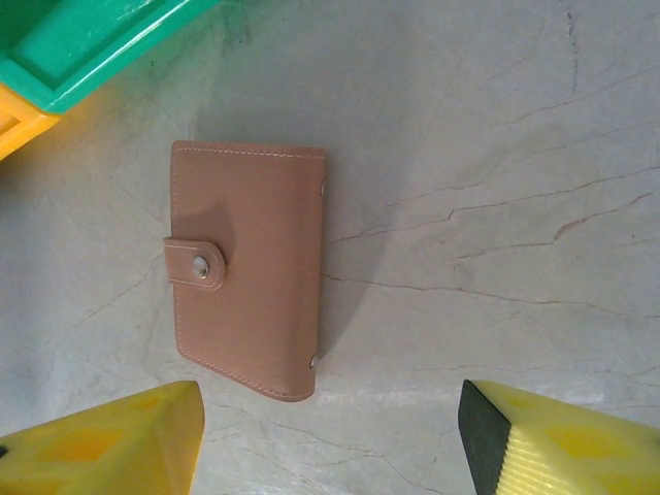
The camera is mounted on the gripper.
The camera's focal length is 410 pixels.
Guess how far the card holder at x=248, y=268 is from the lens. Answer in m. Answer in JSON. -> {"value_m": 0.166}
How far away from the viewer does the surface at x=624, y=456 sit? Answer in m. Answer in JSON. -> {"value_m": 0.061}
Checking: how far is the surface at x=93, y=311 from my camera right now? Answer in m. Answer in JSON. -> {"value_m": 0.258}
So how far away from us is the surface at x=234, y=422 in this picture? Answer in m. Answer in JSON. -> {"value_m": 0.219}
I need to know which of the surface at x=538, y=171 and the surface at x=364, y=473 is farther from the camera. Answer in JSON. -> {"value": "surface at x=364, y=473"}
